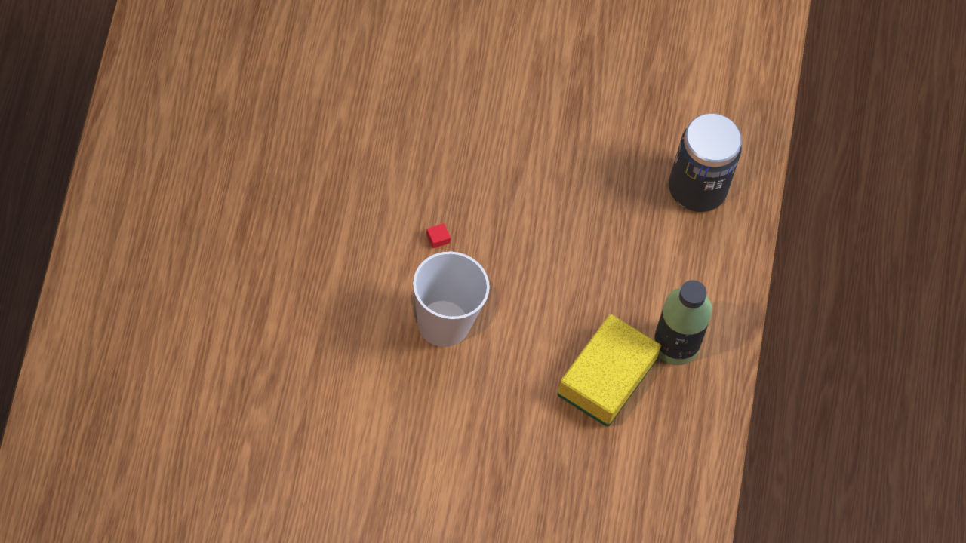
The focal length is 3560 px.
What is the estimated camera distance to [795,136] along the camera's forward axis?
541.7 centimetres

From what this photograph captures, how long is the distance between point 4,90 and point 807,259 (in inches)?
48.14

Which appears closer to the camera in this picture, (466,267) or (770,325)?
(466,267)

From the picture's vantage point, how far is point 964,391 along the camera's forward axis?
17.181 feet

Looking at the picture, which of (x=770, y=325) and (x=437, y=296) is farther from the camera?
(x=770, y=325)

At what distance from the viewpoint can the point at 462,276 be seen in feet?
13.498

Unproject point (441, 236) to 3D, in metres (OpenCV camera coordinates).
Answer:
(-0.048, -0.041, 4.189)

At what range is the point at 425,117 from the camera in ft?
14.043

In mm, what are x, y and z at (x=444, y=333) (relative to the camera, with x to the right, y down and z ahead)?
(-45, 72, 4093)

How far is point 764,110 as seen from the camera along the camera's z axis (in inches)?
170.69

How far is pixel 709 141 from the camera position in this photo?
4164 mm

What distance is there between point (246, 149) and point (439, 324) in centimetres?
35.1

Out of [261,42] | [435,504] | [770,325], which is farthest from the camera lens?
[770,325]

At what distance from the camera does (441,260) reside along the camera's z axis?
4093 mm

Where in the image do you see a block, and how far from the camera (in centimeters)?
[438,235], 418.9 centimeters

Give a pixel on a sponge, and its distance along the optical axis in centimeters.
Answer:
(608, 370), 409.9 centimeters

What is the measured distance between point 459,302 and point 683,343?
267 mm

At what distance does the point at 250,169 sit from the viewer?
4.221 metres

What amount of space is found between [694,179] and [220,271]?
567mm
